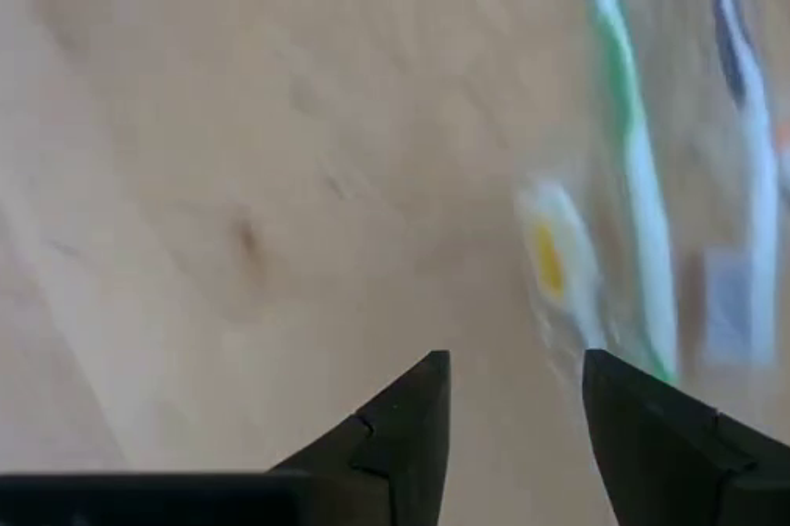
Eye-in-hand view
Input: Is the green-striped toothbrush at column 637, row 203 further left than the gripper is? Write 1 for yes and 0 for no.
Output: 0
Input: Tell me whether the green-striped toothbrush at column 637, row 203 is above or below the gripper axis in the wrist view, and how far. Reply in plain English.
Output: Nudge it 0.029 m up.
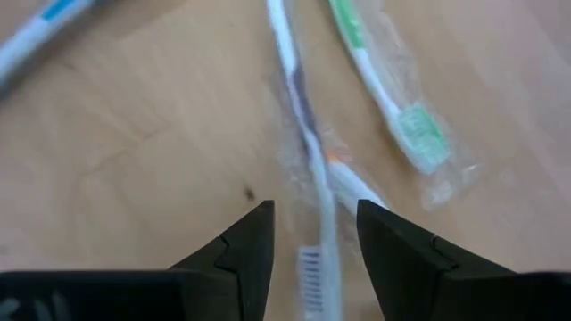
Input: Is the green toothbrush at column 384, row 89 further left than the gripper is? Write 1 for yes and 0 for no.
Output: 0
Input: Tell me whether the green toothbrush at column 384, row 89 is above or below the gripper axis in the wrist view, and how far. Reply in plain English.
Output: Nudge it 0.040 m up.
